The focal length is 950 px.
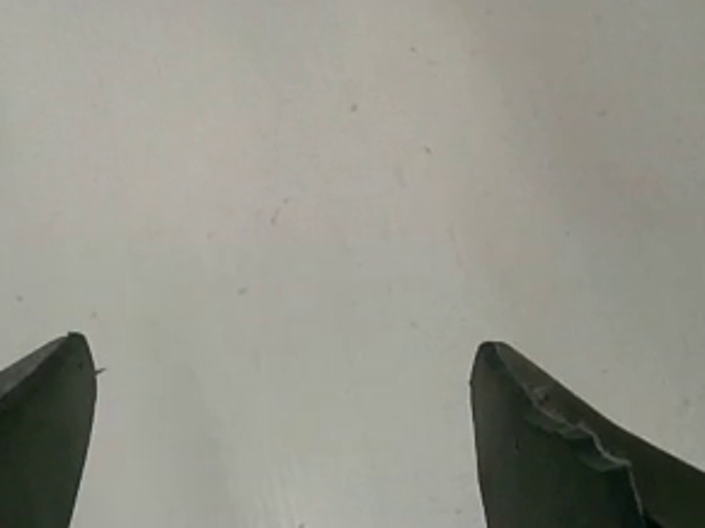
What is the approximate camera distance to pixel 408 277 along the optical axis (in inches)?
14.63

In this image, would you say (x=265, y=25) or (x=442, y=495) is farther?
(x=265, y=25)

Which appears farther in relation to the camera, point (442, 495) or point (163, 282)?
point (163, 282)

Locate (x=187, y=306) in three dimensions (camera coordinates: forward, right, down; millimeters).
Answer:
(389, -68, 17)

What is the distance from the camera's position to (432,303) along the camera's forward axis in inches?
14.44

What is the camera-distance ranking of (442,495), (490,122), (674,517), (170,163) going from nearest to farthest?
(674,517) < (442,495) < (490,122) < (170,163)

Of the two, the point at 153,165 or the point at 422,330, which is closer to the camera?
the point at 422,330

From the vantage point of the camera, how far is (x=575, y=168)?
0.37 m

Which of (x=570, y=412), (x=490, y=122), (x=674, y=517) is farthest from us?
(x=490, y=122)

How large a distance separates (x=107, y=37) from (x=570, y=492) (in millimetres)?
387

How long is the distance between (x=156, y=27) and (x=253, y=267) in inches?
5.03

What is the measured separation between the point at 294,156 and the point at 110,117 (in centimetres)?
9.1

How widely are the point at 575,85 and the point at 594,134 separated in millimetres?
22

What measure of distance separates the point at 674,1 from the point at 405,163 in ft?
0.41

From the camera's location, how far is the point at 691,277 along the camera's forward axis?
1.142ft

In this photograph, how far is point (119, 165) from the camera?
415 mm

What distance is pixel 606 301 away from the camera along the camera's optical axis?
35.2 cm

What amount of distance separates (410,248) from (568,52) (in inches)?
4.01

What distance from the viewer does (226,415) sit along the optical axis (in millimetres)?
372

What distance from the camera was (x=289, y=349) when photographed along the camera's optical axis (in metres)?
0.37

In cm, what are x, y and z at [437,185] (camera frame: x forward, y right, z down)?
(38.0, 3.3, -3.1)

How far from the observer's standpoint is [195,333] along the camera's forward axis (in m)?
0.39

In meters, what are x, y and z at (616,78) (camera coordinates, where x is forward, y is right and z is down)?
(0.376, 0.104, -0.073)
